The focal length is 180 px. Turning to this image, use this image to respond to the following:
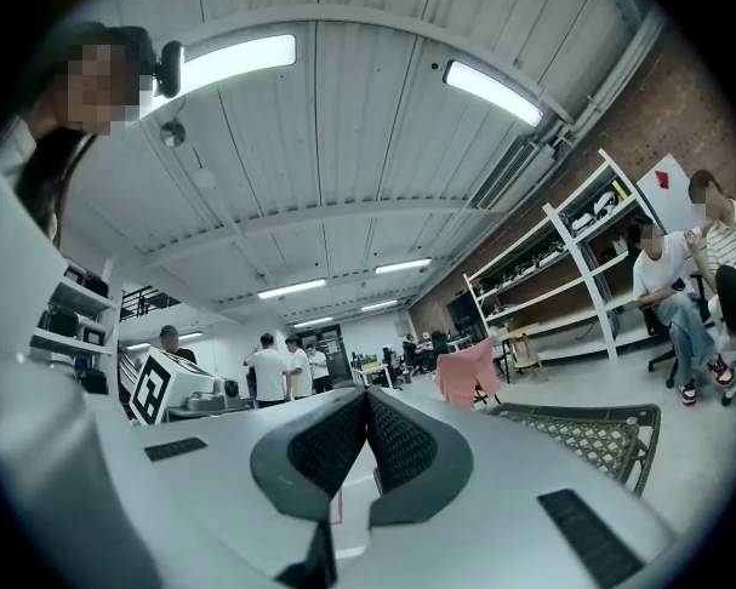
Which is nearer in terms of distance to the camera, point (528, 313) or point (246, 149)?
point (246, 149)

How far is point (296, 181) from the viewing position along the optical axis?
5.798ft

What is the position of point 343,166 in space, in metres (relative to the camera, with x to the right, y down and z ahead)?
(-0.265, -1.403, 1.766)

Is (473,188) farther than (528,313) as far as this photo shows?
No

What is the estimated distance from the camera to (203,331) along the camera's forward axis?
404.0 centimetres

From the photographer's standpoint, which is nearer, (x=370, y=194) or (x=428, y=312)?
(x=370, y=194)

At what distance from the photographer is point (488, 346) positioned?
154.6cm

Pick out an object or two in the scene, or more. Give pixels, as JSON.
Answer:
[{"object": "table", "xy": [588, 429]}]

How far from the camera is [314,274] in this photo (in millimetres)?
3714

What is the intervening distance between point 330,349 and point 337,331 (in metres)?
0.559

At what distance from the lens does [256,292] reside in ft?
12.189

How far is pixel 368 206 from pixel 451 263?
10.171 ft

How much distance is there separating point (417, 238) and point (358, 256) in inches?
48.86

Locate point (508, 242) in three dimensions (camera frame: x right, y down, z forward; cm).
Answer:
(269.4, -99.6, 294.8)

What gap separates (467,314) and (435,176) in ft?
10.118

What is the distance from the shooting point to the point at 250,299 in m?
3.703

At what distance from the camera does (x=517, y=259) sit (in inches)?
110.36

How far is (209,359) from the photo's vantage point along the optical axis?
3836 mm
